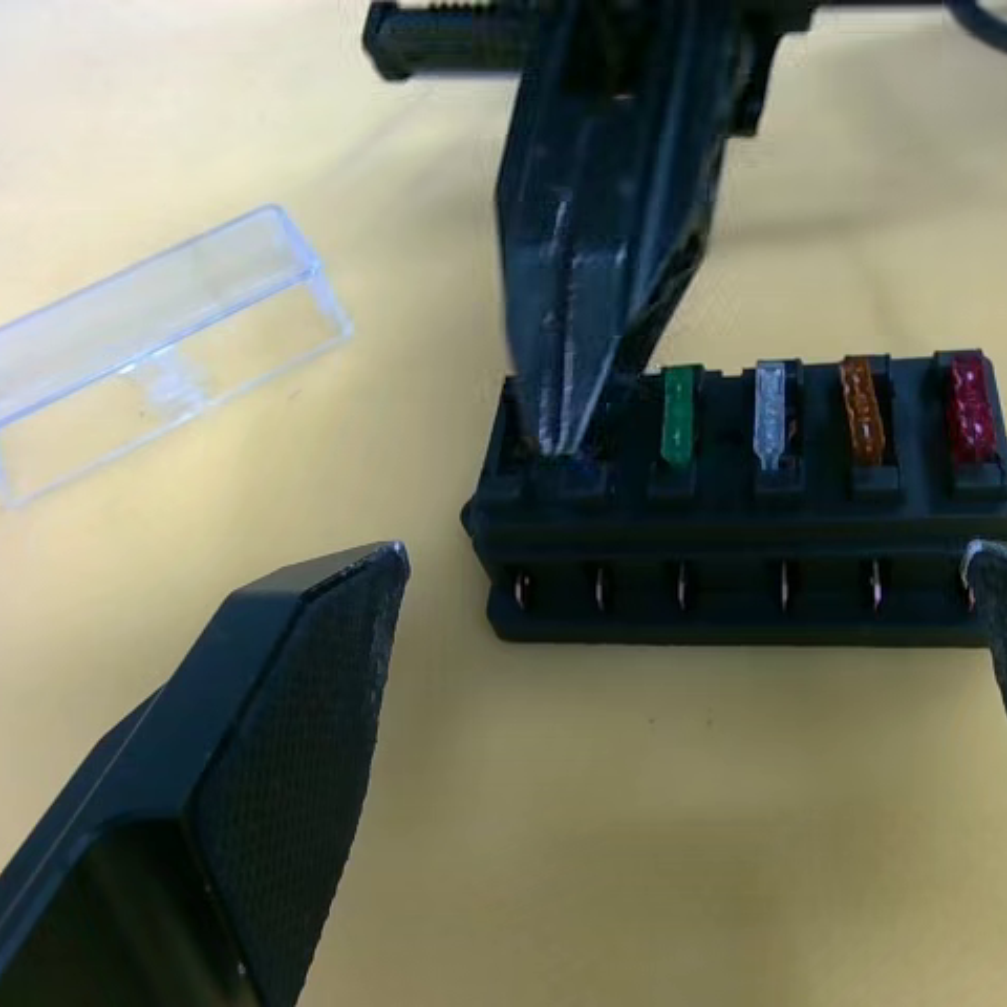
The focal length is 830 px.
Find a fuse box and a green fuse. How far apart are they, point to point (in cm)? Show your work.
Fuse box: at (785, 502), depth ≈ 13.6 cm
Green fuse: at (678, 378), depth ≈ 14.7 cm
Difference in the image plane ≈ 2.8 cm
Depth difference = 14.7 − 13.6 = 1.1 cm
Straight-line distance = √(difference in the image plane² + depth difference²) = √(2.8² + 1.1²) = 3.0 cm
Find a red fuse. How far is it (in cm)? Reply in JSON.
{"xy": [972, 429], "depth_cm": 13.5}
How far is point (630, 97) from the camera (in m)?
0.119
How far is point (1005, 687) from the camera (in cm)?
9.4
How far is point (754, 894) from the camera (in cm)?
12.4
